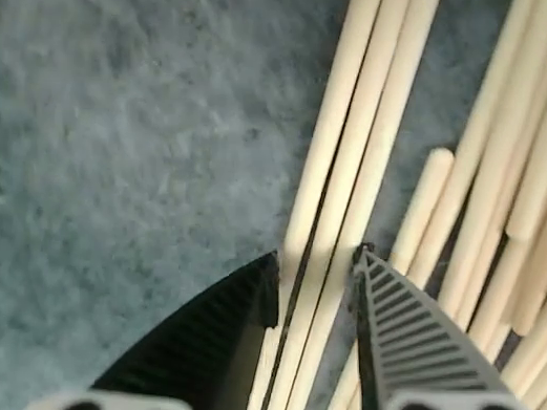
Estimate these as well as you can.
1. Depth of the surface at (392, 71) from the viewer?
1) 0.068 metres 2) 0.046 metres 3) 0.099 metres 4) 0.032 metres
3
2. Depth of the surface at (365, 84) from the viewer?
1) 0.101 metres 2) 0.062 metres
1
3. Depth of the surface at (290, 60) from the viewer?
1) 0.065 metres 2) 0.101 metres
2
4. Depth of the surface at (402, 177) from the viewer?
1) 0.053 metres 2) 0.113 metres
2
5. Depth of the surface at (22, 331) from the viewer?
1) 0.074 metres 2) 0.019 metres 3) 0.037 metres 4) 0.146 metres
4
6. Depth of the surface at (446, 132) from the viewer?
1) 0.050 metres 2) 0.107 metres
2
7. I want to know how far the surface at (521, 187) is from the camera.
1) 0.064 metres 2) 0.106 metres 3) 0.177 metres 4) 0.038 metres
2
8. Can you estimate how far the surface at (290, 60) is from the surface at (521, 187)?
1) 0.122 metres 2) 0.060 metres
2
